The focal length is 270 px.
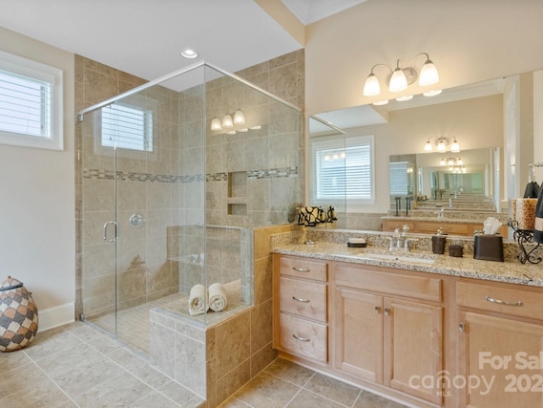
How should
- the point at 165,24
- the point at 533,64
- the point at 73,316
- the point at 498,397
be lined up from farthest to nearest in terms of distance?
the point at 73,316 → the point at 165,24 → the point at 533,64 → the point at 498,397

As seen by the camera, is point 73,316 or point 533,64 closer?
point 533,64

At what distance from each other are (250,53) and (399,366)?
2.92 m

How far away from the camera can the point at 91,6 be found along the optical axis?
204cm

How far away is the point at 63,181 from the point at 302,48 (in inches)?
104

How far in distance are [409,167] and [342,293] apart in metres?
1.12

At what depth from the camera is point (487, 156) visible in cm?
184

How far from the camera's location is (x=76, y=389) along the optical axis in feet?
5.68

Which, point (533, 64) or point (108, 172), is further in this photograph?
point (108, 172)

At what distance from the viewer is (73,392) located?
1.71m

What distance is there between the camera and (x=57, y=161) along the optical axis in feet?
8.39

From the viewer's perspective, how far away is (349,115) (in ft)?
7.72

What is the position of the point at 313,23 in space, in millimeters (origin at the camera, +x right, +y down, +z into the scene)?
(400, -1714, 2552)

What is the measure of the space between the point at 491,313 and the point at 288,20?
260 cm

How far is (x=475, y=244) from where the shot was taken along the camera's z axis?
171cm

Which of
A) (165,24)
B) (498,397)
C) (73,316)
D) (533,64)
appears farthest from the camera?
(73,316)

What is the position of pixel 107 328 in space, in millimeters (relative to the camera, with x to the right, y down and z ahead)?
(-1556, 1176, 2552)

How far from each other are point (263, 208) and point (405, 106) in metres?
1.49

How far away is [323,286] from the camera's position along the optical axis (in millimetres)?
1887

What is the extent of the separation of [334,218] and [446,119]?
1.14 m

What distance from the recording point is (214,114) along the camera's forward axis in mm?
2456

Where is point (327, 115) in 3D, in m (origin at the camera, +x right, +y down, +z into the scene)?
(0.52, -0.81, 2.46)

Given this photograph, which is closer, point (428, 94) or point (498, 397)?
point (498, 397)
